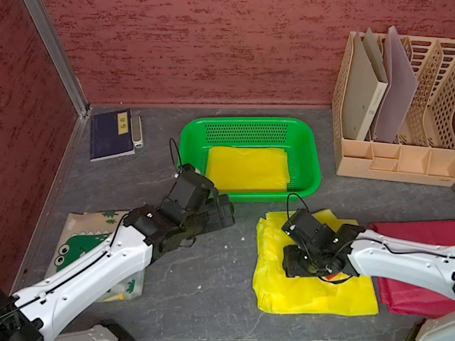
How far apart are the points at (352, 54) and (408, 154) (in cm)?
32.0
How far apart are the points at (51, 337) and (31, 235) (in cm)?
65.1
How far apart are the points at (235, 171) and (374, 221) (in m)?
0.401
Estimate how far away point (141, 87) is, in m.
1.216
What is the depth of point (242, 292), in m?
0.846
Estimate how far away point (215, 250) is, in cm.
91.4
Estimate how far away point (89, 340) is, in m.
0.587
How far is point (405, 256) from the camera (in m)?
0.533
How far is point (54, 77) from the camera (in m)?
1.102
